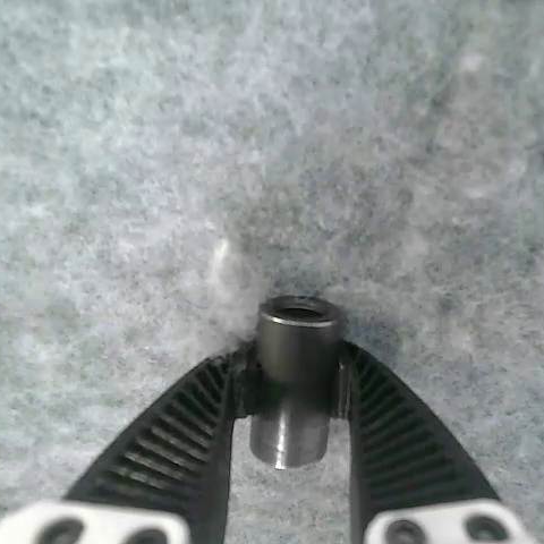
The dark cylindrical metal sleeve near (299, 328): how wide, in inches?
Close to 0.6 inches.
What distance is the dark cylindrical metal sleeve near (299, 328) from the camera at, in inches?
Around 4.1 inches.
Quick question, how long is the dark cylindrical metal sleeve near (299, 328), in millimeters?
close to 37 millimeters
